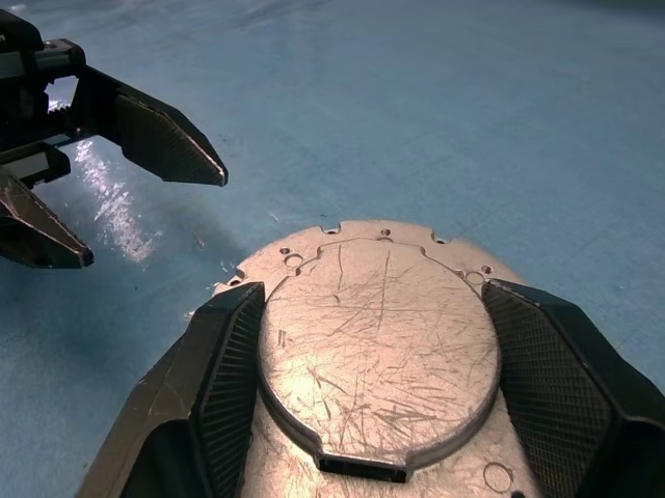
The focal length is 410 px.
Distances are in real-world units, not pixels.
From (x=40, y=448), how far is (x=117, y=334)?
0.042 metres

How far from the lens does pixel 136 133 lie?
0.506 feet

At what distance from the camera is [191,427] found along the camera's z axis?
0.061 metres

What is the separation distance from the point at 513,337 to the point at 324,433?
4.4 cm

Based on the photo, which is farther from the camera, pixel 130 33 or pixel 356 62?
pixel 130 33

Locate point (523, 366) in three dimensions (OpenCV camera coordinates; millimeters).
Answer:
(40, 24, 83)

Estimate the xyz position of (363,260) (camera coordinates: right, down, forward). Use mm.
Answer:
(10, 3, 111)

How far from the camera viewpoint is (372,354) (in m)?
0.091

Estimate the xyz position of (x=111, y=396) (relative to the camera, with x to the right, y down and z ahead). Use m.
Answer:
(-0.072, 0.049, 0.135)

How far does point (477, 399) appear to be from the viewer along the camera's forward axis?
0.271 ft

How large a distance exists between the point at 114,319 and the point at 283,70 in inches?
10.11

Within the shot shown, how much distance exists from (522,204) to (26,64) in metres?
0.216

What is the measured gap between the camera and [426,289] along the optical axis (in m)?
0.103

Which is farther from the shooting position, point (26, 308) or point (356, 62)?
point (356, 62)

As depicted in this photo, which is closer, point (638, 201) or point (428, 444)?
point (428, 444)

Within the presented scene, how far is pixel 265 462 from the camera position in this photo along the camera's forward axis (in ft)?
0.261

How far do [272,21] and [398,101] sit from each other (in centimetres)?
22.3

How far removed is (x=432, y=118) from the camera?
0.275 metres

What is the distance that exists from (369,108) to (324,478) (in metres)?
0.257

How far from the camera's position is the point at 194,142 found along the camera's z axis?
0.468ft

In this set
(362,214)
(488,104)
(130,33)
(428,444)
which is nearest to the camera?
(428,444)

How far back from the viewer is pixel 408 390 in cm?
8.4

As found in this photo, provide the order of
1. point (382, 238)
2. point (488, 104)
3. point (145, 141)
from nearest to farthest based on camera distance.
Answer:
point (382, 238)
point (145, 141)
point (488, 104)
